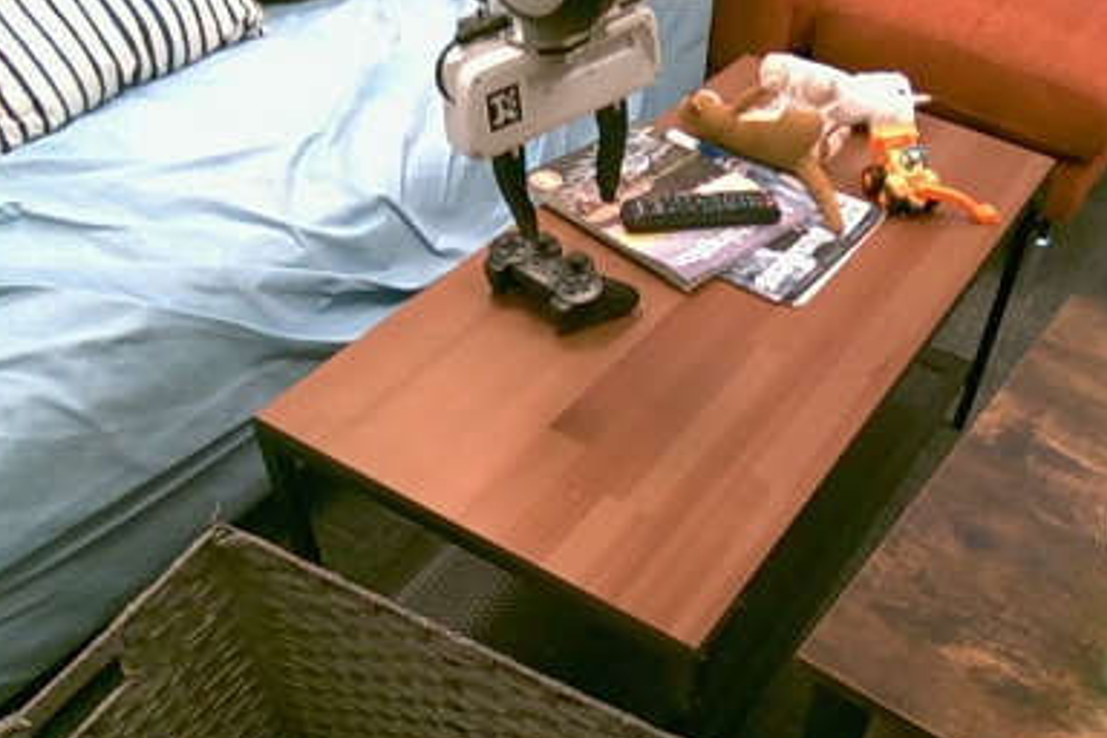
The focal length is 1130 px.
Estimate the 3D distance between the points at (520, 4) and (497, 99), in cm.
15.4
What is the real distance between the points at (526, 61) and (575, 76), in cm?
5.2
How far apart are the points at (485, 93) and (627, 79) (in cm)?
14.2
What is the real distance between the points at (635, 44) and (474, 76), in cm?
15.8
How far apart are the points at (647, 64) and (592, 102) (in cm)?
6.2
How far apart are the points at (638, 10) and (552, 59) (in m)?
0.088
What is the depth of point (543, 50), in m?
0.863
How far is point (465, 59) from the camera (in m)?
0.837
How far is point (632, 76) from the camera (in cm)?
94.1
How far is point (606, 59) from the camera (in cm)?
91.3
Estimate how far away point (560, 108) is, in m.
0.905
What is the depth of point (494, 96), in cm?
85.8
